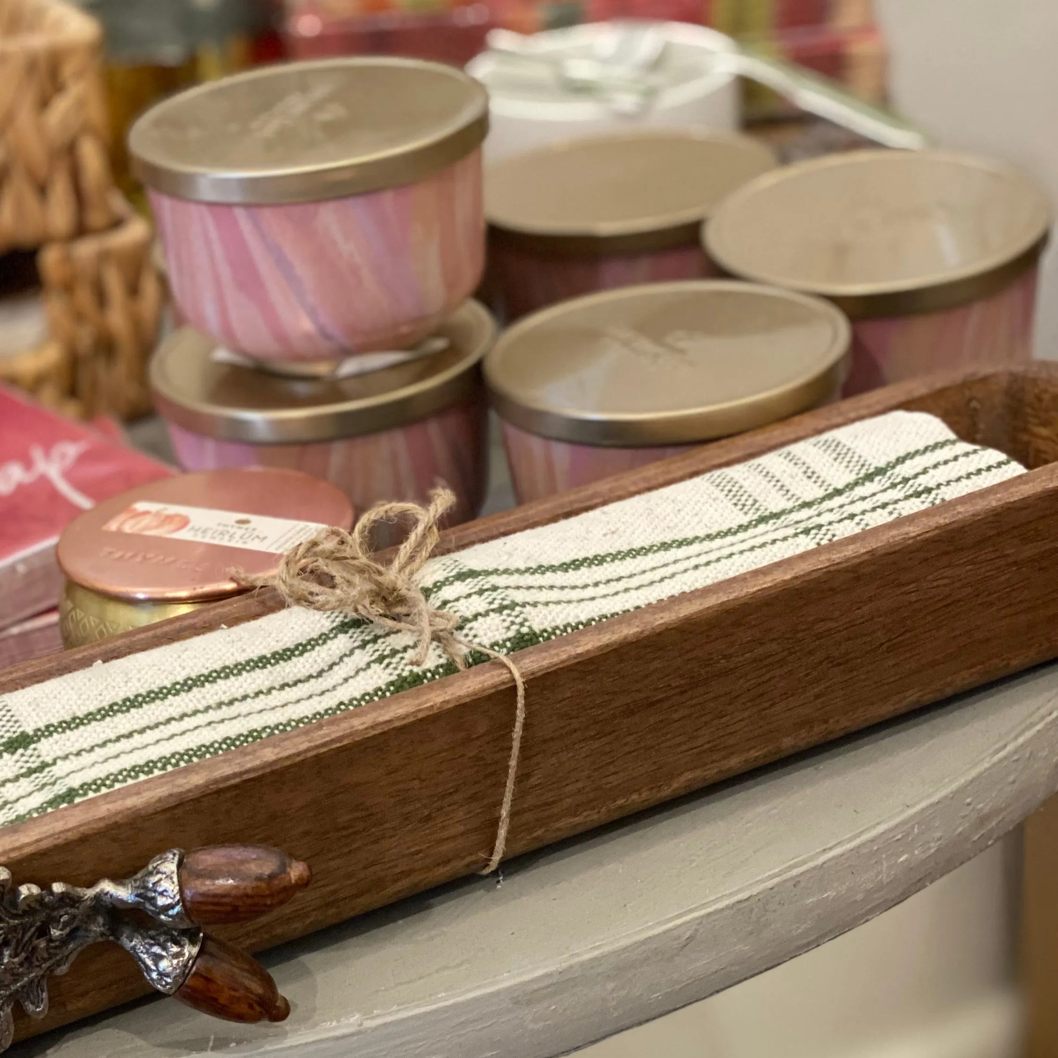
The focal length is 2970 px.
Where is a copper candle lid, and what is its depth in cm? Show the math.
Location: (669, 362)
Opposite edges: (485, 377), (850, 343)
Apparent span = sqrt((850 - 485)**2 + (377 - 343)**2) = 367 px
Actual span ~ 11.1 cm
Distance = focal length * actual span / apparent span = 2970 * 11.1 / 367 = 89.8 cm
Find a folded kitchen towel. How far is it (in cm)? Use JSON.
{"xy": [341, 655], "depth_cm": 79.2}
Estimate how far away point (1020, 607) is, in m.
0.821
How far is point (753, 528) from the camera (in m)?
0.820
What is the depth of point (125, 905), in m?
0.729
